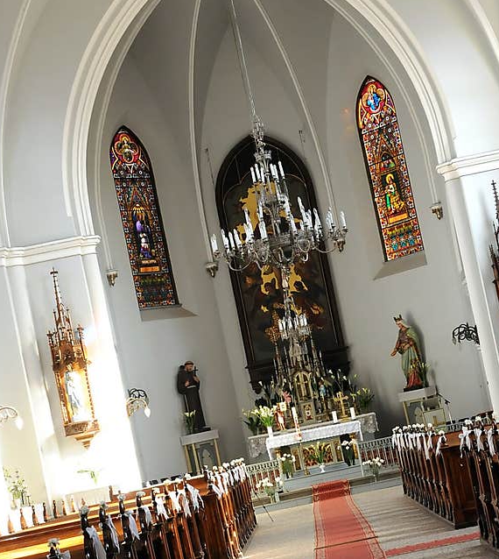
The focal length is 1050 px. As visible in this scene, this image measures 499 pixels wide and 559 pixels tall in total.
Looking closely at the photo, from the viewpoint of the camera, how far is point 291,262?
17.1 m

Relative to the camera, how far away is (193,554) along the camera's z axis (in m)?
8.58

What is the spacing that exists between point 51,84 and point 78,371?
4750 millimetres

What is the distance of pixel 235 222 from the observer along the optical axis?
24025 mm

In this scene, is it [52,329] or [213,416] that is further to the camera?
[213,416]

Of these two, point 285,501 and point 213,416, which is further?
point 213,416

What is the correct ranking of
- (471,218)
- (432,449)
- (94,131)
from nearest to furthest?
(432,449), (471,218), (94,131)

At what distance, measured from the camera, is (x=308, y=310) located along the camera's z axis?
933 inches

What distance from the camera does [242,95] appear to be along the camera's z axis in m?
24.1

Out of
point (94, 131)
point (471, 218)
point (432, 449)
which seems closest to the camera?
point (432, 449)

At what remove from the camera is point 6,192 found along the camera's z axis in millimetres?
17479

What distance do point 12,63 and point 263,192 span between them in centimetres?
509

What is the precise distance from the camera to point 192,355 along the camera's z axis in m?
23.0

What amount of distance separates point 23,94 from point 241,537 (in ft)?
28.5

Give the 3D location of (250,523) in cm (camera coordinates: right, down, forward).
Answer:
(2, 330, 1408)

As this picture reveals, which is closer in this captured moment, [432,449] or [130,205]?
[432,449]

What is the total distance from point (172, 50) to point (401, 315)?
7.40m

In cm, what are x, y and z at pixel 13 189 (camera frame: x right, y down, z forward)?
(-389, -148, 1752)

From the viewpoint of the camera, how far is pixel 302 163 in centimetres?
2373

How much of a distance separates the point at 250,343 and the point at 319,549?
1328 cm

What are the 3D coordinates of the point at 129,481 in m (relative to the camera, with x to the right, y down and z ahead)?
(-1.96, 3.28, 17.02)

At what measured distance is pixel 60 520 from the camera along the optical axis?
43.1 feet

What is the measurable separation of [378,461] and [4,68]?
908 cm
